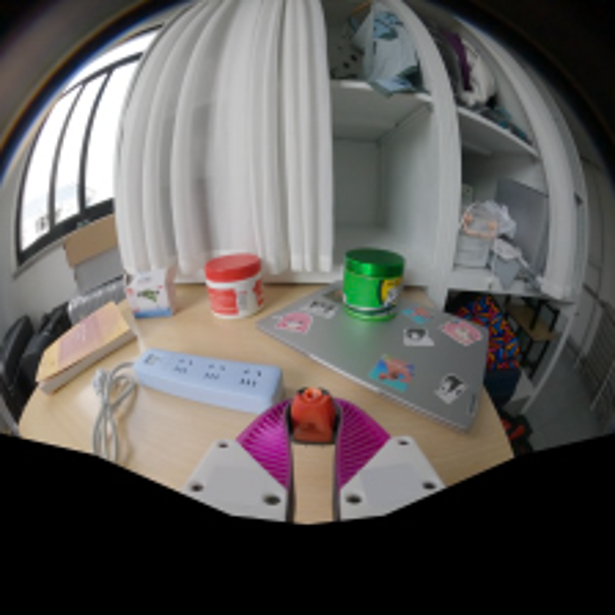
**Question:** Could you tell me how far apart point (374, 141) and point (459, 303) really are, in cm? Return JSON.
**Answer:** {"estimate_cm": 75.9}

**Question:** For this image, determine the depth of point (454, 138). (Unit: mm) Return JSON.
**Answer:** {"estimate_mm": 321}

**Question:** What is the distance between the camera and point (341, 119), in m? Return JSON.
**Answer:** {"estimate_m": 0.580}

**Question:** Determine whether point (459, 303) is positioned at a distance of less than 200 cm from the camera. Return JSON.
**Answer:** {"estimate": true}

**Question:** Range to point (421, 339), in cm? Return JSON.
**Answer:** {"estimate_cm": 30.0}

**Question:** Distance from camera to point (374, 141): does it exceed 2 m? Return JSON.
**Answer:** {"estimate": false}

